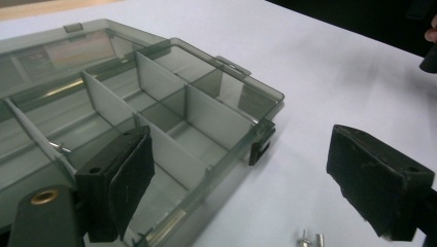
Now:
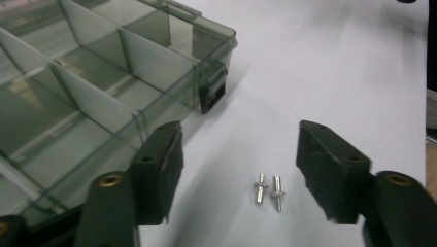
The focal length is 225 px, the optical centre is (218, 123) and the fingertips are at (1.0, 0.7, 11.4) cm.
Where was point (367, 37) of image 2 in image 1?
[393, 100]
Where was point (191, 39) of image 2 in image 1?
[239, 94]
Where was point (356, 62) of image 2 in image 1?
[384, 123]
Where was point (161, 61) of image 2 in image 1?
[219, 116]
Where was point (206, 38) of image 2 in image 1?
[255, 96]
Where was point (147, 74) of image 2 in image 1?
[201, 123]
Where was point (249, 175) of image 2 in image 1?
[292, 229]
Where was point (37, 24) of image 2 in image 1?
[115, 72]
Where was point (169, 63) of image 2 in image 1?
[227, 119]
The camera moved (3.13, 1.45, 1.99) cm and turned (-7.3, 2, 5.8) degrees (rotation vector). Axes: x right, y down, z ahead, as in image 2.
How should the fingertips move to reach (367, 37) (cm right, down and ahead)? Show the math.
Same point in image 1: (393, 100)
Lens distortion: small
With the camera's turn undone = (393, 100) rotated by (7.3, -2, -5.8) degrees = (380, 54)
Shift in y = 54 - 37 = 17 px
Pixels from centre = 54 - 123 = -69 px
Depth = (focal length * move down - pixels from centre * move ahead) / shift = (225 * 1.45 - (-69) * 1.99) / 17 = (326.25 - (-137.31)) / 17 = 463.56 / 17 = 27.3 cm
Right of the camera: about 18.3 cm
Down from the camera: about -10.6 cm
Offset = (right, down, depth) - fingertips = (18.3, -10.6, 27.3) - (1.0, 0.7, 11.4) = (17.3, -11.3, 15.9) cm
Between the fingers? no
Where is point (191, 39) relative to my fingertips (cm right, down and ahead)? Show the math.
Same point in image 1: (239, 94)
Lens distortion: small
With the camera's turn undone = (239, 94) rotated by (7.3, -2, -5.8) degrees = (227, 63)
Shift in x = 227 - 191 = 36 px
Pixels from centre = 227 - 218 = 9 px
Depth = (focal length * move right - pixels from centre * move ahead) / shift = (225 * 3.13 - 9 * 1.99) / 36 = (704.25 - 17.91) / 36 = 686.34 / 36 = 19.1 cm
Right of the camera = (x - centre x) * depth / focal length = (191 - 218) * 19.1 / 225 = -2.3 cm
Down from the camera = (y - centre y) * depth / focal length = (39 - 123) * 19.1 / 225 = -7.1 cm
Offset = (right, down, depth) - fingertips = (-2.3, -7.1, 19.1) - (1.0, 0.7, 11.4) = (-3.3, -7.8, 7.7) cm
Between the fingers? no
